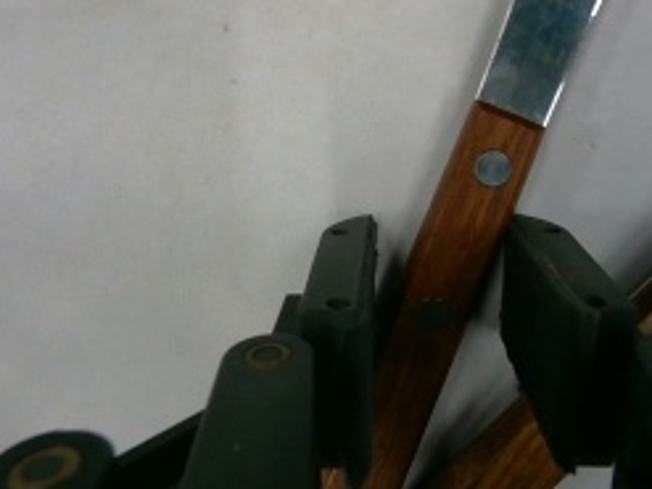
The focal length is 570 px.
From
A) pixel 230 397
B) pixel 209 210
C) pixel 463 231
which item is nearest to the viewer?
pixel 230 397

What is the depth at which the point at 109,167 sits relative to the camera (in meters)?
0.11

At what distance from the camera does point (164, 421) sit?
0.395 feet

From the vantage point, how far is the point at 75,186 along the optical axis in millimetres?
113

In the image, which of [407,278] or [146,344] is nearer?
[407,278]

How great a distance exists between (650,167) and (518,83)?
2.9cm

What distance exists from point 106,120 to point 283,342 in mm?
64

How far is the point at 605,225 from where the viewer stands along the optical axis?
10.0cm

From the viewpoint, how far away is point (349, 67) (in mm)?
101

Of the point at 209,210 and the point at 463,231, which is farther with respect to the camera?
the point at 209,210

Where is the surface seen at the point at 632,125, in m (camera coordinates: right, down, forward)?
(0.055, -0.021, 0.095)

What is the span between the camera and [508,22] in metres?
0.09

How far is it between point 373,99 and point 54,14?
0.06 metres

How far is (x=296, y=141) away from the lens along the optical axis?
0.345ft

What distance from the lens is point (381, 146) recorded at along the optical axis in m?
0.10

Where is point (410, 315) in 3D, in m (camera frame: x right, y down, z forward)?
(0.014, 0.011, 0.090)

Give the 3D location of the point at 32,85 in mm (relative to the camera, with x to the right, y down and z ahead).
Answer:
(-54, -29, 110)

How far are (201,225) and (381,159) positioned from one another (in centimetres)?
3.6

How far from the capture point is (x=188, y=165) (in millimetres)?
109

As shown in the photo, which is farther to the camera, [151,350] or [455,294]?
[151,350]

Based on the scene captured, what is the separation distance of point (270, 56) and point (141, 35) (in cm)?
2.4

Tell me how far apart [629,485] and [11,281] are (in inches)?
4.44

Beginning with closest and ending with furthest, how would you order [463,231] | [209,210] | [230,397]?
1. [230,397]
2. [463,231]
3. [209,210]
